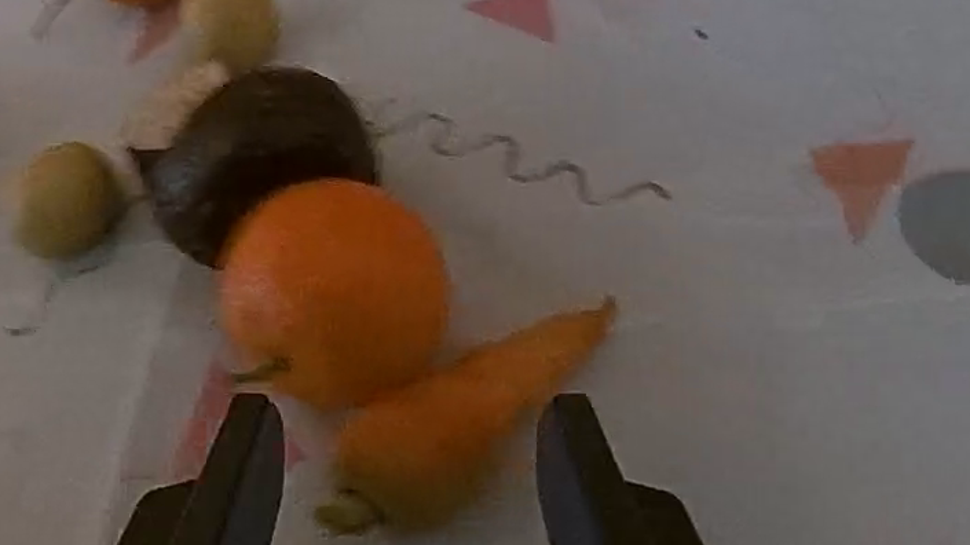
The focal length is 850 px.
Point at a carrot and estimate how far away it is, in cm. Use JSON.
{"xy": [414, 456], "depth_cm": 12.3}
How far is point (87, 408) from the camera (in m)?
0.160
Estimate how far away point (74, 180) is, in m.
0.180
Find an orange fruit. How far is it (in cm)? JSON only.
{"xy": [330, 275], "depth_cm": 13.1}
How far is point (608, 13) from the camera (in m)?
0.204
